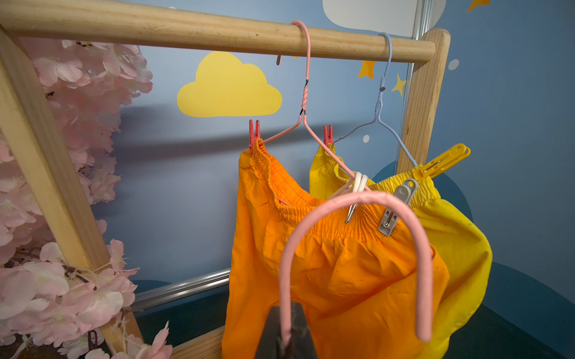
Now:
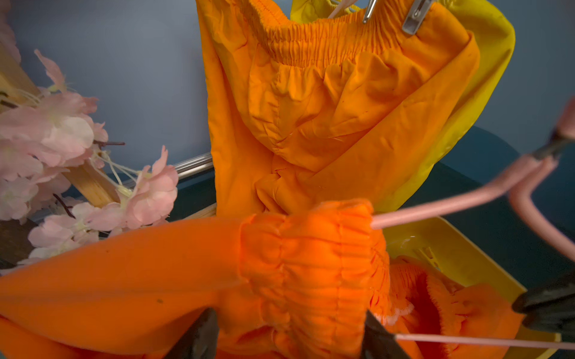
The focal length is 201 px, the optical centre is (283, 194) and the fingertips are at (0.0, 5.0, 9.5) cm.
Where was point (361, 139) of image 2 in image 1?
[359, 305]
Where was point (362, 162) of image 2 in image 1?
[362, 328]
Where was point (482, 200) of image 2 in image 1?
out of view
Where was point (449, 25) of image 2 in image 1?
[415, 239]
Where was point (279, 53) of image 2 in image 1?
[288, 220]
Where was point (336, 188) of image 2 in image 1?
[342, 343]
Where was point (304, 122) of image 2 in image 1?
[310, 270]
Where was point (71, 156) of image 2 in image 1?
[99, 325]
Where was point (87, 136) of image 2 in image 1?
[118, 305]
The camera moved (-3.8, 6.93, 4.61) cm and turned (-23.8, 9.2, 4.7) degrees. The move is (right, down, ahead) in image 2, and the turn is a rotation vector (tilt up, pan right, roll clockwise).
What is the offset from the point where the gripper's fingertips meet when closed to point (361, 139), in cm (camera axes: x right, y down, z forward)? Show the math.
In image 1: (359, 305)
Lens distortion: small, but non-square pixels can throw off triangulation
Estimated depth ≈ 23.6 cm
Right of the camera ≈ 9.2 cm
Down from the camera ≈ -6.1 cm
Offset = (right, down, depth) − fingertips = (9.2, -6.1, 23.6) − (0.0, 5.0, 9.5) = (9.2, -11.1, 14.1) cm
Between the fingers? no
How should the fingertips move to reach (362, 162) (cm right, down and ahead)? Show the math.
In image 1: (362, 328)
Lens distortion: small, but non-square pixels can throw off triangulation
Estimated depth ≈ 24.8 cm
Right of the camera ≈ 9.7 cm
Down from the camera ≈ -3.7 cm
Offset = (right, down, depth) − fingertips = (9.7, -3.7, 24.8) − (0.0, 5.0, 9.5) = (9.7, -8.7, 15.3) cm
Between the fingers? no
